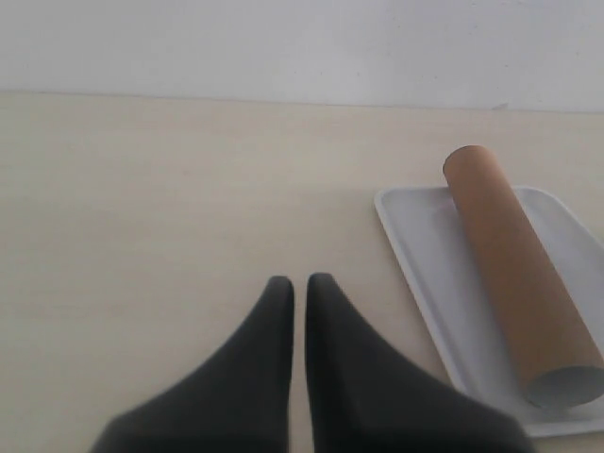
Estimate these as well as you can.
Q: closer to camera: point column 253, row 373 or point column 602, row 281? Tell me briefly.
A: Point column 253, row 373, it seems.
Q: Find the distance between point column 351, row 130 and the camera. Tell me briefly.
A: Estimated at 61.3 centimetres.
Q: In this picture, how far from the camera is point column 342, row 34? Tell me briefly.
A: It's 62.2 centimetres away.
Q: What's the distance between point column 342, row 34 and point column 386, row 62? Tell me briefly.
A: They're about 7.6 centimetres apart.
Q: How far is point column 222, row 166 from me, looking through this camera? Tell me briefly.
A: About 51.4 centimetres.
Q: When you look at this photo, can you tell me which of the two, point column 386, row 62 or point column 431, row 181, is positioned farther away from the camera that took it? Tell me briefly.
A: Point column 386, row 62, I'd say.
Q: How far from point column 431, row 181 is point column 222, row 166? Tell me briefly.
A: Roughly 23.4 centimetres.
